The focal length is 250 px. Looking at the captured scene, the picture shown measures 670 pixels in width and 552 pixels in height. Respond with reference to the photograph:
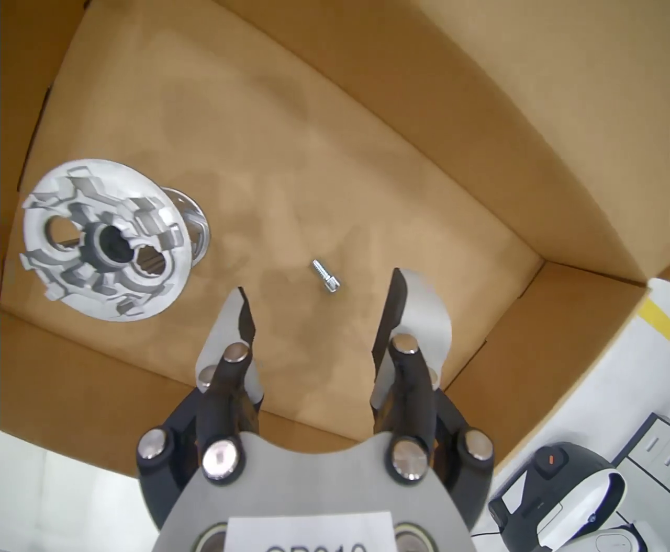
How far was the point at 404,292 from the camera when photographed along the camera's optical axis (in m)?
0.092

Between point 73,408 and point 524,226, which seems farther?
point 524,226

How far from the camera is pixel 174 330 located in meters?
0.153

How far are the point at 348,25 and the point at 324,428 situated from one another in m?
0.236

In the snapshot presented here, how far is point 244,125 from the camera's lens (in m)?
0.122

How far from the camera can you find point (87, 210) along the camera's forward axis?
77 mm

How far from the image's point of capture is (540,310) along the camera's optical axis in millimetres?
162

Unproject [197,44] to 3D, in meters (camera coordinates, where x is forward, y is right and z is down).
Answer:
(0.108, -0.061, -0.111)

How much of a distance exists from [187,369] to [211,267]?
0.073 metres

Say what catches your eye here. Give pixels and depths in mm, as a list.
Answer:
- ribbed metal hub (105, 252): 83 mm
- cardboard box (417, 156): 137 mm
- small screw (326, 278): 148 mm

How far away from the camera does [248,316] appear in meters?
0.107

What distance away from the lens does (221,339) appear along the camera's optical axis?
0.094 metres

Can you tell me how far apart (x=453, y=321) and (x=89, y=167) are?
0.671 feet

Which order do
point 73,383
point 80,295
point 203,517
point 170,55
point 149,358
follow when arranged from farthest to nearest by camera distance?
point 149,358 → point 73,383 → point 170,55 → point 80,295 → point 203,517

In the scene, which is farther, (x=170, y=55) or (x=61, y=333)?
(x=61, y=333)

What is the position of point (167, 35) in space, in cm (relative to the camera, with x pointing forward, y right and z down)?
(10.5, -7.4, -11.4)

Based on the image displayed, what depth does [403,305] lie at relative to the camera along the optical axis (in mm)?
88

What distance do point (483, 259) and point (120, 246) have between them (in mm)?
193
